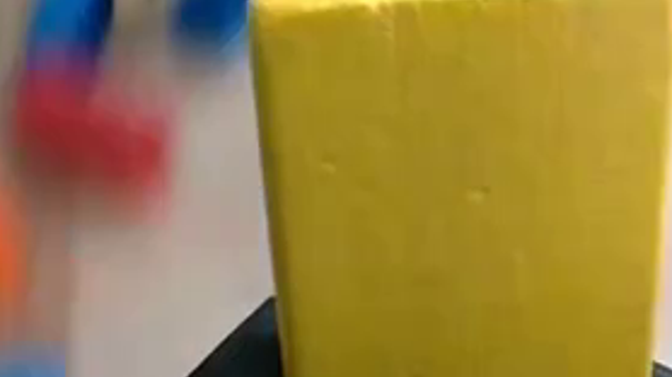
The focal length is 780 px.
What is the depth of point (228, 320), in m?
0.26
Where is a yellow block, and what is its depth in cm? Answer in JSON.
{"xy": [462, 283], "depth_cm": 5.9}
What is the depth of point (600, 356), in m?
0.06
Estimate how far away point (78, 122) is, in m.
0.30
